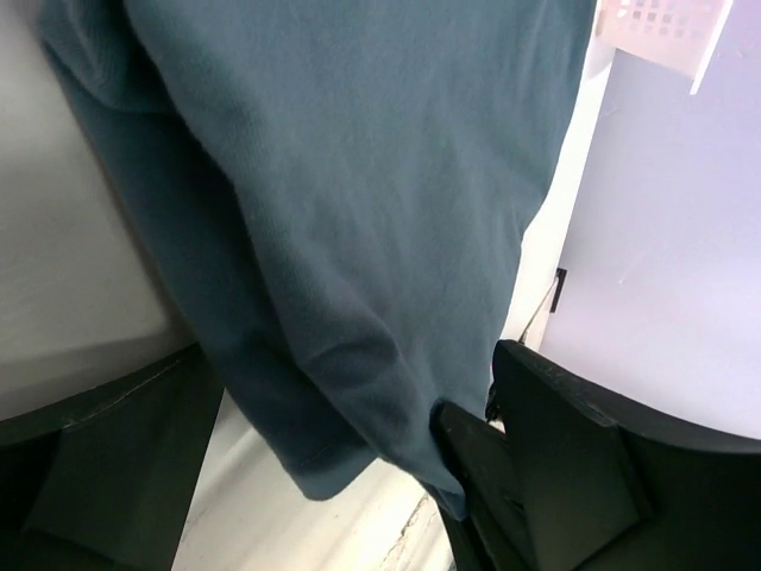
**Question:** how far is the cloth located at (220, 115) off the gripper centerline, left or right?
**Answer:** Something like 0.020 m to the left.

